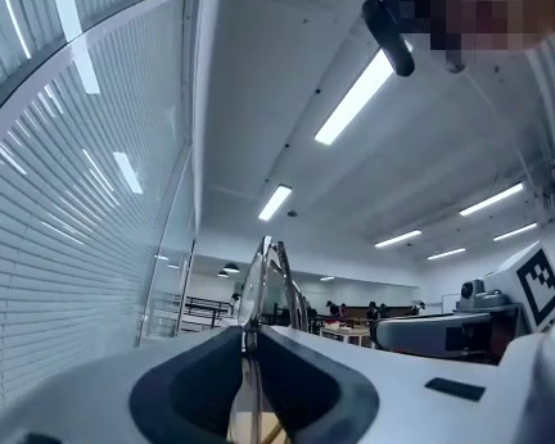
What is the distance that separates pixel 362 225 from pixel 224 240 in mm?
3894

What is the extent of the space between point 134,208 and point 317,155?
3188mm

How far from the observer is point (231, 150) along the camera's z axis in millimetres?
3276

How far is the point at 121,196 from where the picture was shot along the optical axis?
52.5 cm

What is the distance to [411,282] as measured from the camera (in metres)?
6.136

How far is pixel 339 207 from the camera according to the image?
189.13 inches

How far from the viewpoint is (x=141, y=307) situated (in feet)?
2.912

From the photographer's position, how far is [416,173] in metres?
3.397

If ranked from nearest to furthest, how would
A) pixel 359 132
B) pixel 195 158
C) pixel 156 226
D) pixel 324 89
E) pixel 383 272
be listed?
pixel 156 226 < pixel 195 158 < pixel 324 89 < pixel 359 132 < pixel 383 272

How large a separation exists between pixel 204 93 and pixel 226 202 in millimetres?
3565

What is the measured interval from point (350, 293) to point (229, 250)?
3.732m

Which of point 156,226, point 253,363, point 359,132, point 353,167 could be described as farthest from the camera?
point 353,167

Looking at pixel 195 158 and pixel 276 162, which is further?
pixel 276 162

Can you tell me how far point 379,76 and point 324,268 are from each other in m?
4.663

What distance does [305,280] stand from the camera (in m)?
5.170

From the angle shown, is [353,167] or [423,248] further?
[423,248]

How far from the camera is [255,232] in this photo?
488.0cm

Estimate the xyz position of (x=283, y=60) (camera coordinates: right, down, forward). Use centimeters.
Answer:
(12.2, -182.1, 188.1)

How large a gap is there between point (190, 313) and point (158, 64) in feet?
16.747

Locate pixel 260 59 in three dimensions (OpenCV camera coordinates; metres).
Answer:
(-0.135, -1.856, 1.871)

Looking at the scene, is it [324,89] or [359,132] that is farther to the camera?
[359,132]

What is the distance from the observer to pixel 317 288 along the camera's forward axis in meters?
5.245

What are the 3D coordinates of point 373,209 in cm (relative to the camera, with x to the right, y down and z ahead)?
(239.0, -31.5, 473.5)
